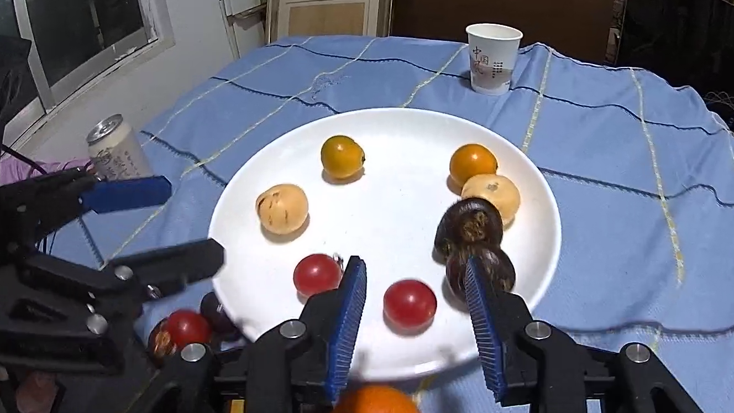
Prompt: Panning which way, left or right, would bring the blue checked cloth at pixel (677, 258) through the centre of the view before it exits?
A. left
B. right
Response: B. right

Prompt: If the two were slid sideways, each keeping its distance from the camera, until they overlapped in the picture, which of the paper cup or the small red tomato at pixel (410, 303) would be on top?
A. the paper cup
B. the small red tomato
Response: B. the small red tomato

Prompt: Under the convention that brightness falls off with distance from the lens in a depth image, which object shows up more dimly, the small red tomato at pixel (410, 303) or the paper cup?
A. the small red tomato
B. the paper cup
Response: B. the paper cup

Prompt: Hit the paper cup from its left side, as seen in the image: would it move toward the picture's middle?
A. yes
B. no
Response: B. no

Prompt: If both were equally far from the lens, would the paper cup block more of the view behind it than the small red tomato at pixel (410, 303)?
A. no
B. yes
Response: B. yes

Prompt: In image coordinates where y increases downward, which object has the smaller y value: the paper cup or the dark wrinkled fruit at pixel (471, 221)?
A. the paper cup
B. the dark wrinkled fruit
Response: A. the paper cup

